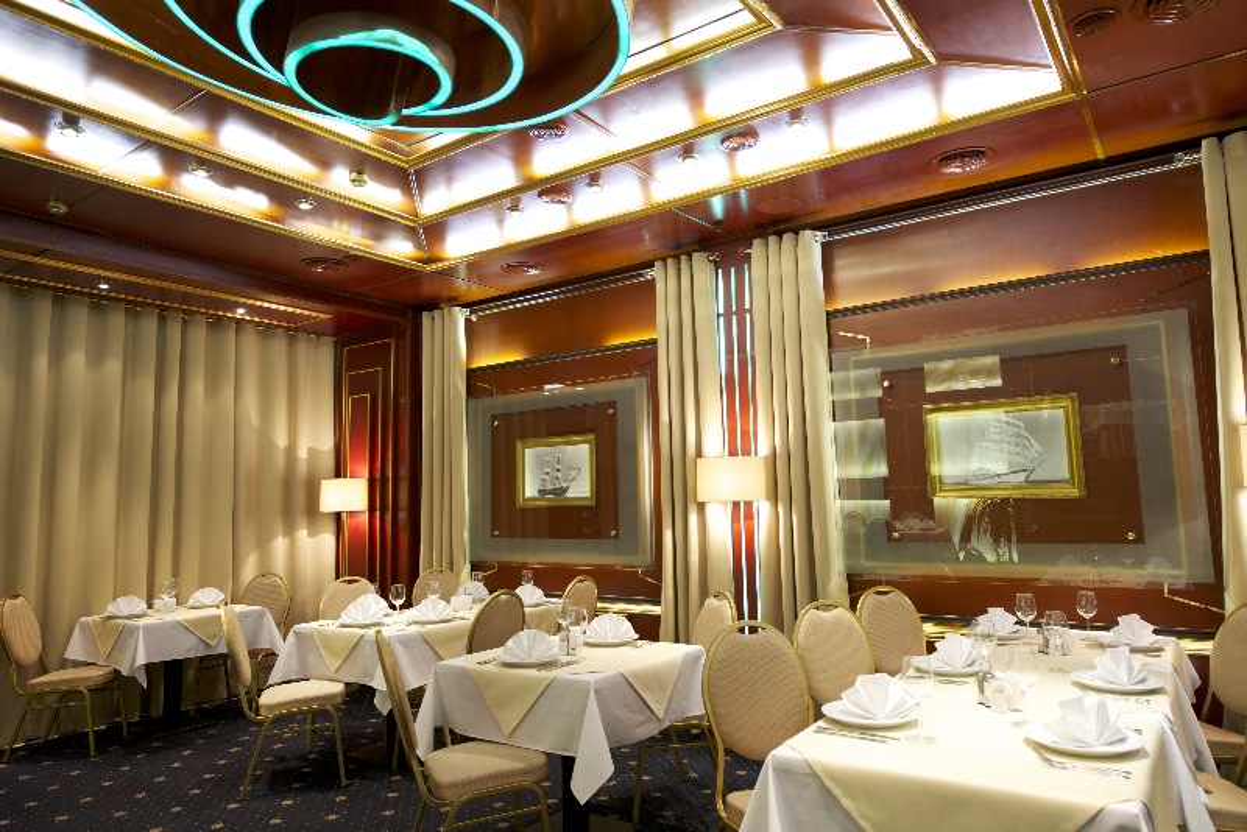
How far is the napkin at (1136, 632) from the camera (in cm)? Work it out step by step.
Endpoints: (1111, 630), (1153, 630)
Real span ≈ 17.8 cm
Apparent span = 1153 − 1111 = 42 px
Focal length ≈ 830 px
Distance = focal length × real span ÷ apparent span = 830 × 17.8 ÷ 42 = 351.8 cm
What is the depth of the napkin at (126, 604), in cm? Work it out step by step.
Endpoints: (105, 608), (148, 608)
Real span ≈ 27.0 cm
Apparent span = 148 − 105 = 43 px
Distance = focal length × real span ÷ apparent span = 830 × 27.0 ÷ 43 = 521.2 cm
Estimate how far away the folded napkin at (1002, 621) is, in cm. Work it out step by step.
Endpoints: (987, 608), (1019, 631)
Real span ≈ 17.9 cm
Apparent span = √((1019 − 987)² + (631 − 608)²) = 39 px
Distance = focal length × real span ÷ apparent span = 830 × 17.9 ÷ 39 = 380.9 cm
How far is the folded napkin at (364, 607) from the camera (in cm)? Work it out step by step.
Endpoints: (338, 619), (388, 606)
Real span ≈ 29.1 cm
Apparent span = √((388 − 338)² + (619 − 606)²) = 52 px
Distance = focal length × real span ÷ apparent span = 830 × 29.1 ÷ 52 = 464.5 cm
